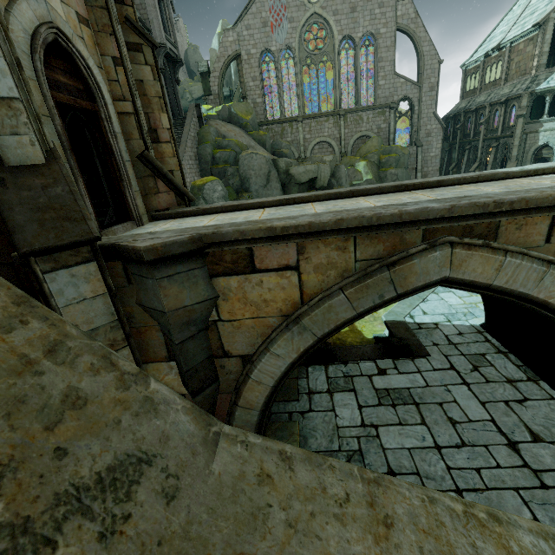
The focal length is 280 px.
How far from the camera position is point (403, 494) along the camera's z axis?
44.6 inches

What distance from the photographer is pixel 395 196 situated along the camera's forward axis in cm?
695

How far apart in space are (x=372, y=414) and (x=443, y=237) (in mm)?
4656

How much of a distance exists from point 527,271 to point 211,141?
2666 centimetres

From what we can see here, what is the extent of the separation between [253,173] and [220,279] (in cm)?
1810

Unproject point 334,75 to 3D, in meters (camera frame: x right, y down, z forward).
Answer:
(6.42, -22.87, 31.34)

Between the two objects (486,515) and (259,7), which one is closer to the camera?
(486,515)

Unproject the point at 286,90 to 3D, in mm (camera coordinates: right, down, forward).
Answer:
(2057, -42216, 62688)

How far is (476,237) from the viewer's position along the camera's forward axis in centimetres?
443

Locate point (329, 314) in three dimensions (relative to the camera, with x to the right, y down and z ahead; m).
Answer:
(0.92, 0.66, 4.93)

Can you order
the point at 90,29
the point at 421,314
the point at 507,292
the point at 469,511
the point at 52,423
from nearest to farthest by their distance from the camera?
1. the point at 52,423
2. the point at 469,511
3. the point at 507,292
4. the point at 90,29
5. the point at 421,314

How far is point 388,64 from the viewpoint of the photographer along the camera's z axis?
30672 millimetres

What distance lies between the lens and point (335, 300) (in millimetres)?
4824

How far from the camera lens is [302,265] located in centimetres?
475

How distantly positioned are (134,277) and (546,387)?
9.83 meters

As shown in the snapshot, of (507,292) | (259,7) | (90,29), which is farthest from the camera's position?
(259,7)

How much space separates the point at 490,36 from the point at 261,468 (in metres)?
51.7

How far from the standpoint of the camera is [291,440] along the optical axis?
6238 millimetres

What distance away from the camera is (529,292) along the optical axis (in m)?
4.61

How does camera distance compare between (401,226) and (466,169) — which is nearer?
(401,226)

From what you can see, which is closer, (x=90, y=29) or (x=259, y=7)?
(x=90, y=29)

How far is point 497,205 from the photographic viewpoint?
4.11 metres

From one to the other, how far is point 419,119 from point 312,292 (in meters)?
36.9
